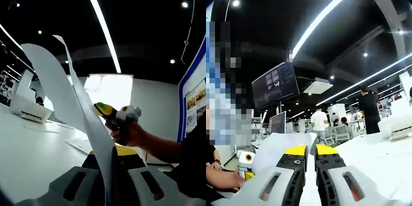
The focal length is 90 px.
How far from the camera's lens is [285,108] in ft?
17.751

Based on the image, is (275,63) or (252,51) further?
(275,63)

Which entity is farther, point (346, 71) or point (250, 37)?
point (346, 71)

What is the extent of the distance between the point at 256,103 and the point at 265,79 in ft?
0.979

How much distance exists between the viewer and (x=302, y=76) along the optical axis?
330.0 centimetres

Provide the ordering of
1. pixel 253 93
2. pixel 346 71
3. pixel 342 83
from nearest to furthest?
1. pixel 253 93
2. pixel 346 71
3. pixel 342 83

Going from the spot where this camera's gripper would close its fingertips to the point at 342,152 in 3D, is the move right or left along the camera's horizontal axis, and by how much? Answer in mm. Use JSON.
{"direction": "right", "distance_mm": 227}

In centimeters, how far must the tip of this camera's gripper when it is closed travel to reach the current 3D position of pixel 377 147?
53.2

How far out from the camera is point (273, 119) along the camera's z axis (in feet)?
2.801

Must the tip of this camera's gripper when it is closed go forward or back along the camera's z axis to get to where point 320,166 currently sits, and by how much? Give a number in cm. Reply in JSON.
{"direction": "back", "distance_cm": 6.3}

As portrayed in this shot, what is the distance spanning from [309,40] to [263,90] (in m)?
1.916

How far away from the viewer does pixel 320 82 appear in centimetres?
321.2

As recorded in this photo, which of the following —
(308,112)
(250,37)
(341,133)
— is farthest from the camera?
(308,112)

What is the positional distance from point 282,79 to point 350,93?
5163 mm

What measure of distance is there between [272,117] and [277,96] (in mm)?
236

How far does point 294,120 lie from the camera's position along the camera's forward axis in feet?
17.425

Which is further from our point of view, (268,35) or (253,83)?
(268,35)

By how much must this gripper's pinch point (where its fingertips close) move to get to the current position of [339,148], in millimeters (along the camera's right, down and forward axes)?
(241, 328, 537)

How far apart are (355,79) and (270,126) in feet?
13.616

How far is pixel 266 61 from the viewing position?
2328 millimetres

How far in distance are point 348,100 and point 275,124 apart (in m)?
5.853

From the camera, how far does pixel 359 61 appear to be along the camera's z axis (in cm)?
268.6

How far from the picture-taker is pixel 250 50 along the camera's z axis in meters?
1.777

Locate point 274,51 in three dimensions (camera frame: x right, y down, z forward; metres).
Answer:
(-0.965, -1.425, 2.063)

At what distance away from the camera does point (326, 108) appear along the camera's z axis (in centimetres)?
575.2

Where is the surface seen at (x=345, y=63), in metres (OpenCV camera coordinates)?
(1.302, -1.424, 2.821)

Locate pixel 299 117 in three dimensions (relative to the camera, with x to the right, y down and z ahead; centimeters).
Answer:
(-59.8, 87.6, 529.3)
